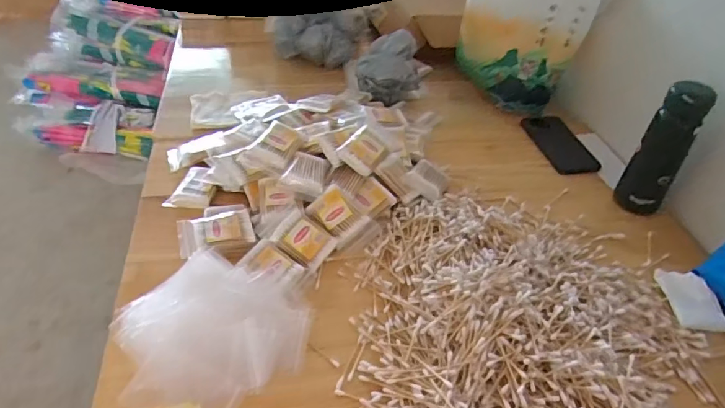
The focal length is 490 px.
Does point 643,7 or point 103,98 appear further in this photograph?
point 103,98

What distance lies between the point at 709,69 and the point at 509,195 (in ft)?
1.04

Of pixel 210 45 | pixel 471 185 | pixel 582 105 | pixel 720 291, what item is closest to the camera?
pixel 720 291

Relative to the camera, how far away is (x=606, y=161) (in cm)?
76.5

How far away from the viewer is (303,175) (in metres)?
0.65

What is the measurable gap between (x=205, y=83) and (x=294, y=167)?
501 millimetres

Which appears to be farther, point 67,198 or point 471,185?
point 67,198

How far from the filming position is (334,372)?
0.50 meters

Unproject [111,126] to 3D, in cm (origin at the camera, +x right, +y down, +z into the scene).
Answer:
(-77.4, -24.0, 151.3)

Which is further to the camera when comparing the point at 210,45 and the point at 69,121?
the point at 69,121

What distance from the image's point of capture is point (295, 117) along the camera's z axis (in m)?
0.76

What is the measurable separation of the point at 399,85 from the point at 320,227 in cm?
39.0

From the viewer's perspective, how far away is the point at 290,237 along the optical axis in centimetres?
60.4

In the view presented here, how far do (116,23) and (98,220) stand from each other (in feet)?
2.15

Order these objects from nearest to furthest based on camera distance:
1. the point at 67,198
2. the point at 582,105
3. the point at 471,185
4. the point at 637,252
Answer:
the point at 637,252 → the point at 471,185 → the point at 582,105 → the point at 67,198

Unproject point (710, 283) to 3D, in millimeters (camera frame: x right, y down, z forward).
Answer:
(399, 91, 562)

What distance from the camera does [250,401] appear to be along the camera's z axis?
476 millimetres

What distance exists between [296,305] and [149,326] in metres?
0.15

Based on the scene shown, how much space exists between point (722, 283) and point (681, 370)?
12.0 cm

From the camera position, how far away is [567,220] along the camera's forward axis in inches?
26.40

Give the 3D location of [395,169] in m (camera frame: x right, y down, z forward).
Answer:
(0.047, -0.049, 0.691)

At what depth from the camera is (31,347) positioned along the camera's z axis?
105.4cm

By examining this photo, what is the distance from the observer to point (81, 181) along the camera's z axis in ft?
5.02
